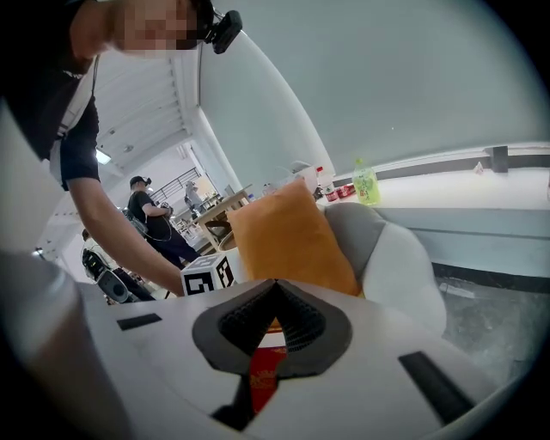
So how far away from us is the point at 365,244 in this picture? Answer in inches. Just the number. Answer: 15.8
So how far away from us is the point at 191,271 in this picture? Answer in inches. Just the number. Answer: 6.9
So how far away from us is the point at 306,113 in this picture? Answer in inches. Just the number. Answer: 27.6
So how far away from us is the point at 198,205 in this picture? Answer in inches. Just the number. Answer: 131.0
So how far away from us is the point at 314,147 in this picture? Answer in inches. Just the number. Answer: 32.8
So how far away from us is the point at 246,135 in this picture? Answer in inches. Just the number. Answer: 52.3
